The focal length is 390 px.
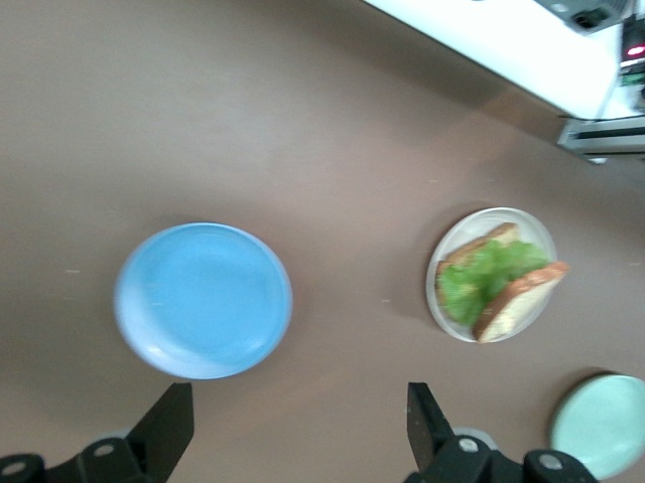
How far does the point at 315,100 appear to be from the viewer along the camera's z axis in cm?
47.0

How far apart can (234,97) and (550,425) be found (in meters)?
0.716

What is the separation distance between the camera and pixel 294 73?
458 mm

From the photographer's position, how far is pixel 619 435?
0.689 metres

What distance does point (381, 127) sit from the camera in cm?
49.3

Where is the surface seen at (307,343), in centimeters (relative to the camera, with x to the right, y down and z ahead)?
(-2.5, 13.4, 53.3)

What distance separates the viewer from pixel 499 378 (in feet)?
2.023

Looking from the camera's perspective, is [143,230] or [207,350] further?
[207,350]

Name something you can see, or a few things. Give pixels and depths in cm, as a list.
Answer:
- blue plate (203, 300): 48.3 cm

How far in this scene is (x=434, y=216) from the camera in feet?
1.756

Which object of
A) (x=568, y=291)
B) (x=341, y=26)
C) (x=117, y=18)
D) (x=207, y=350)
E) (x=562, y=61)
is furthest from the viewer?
(x=568, y=291)

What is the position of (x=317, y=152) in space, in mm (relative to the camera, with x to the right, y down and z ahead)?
(-10, -116, 483)

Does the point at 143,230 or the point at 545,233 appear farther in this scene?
the point at 545,233

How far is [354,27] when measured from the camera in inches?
18.18

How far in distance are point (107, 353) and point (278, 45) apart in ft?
1.394

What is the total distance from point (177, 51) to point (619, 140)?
53.8 centimetres

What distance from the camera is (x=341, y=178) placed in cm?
49.6

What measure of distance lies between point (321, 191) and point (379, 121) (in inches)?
4.51
